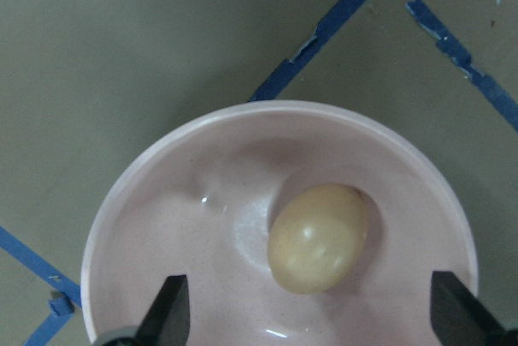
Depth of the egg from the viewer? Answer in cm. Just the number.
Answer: 18.1
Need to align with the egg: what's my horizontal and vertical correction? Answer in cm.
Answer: 0.7 right, 1.3 up
